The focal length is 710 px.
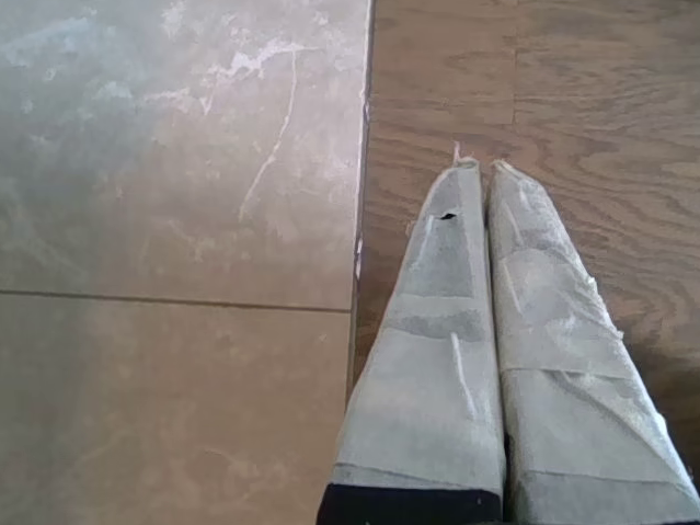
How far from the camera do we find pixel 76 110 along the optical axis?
0.641 metres

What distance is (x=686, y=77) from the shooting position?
0.592 meters

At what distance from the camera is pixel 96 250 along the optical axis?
0.634m

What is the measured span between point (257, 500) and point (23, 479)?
0.202 metres

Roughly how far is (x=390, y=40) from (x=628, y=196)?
25.2cm

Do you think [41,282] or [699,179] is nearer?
[699,179]

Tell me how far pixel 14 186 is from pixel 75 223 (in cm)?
6.4

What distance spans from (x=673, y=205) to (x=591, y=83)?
0.129 metres

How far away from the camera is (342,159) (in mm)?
619

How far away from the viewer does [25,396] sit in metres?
0.638

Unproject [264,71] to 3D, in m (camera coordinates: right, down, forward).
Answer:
(-0.073, -0.170, 0.627)

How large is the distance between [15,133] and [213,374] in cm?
27.6

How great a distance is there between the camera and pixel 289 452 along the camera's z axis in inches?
24.15

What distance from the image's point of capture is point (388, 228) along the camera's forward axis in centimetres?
61.4

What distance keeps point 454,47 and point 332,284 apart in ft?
0.773

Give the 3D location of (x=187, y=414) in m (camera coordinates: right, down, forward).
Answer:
(-0.134, 0.129, 0.623)

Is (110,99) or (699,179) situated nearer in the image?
(699,179)

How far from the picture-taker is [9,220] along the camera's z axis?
64.3cm

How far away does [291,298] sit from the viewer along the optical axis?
0.617 metres

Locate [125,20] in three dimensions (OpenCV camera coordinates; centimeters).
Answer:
(-19.9, -21.7, 64.0)
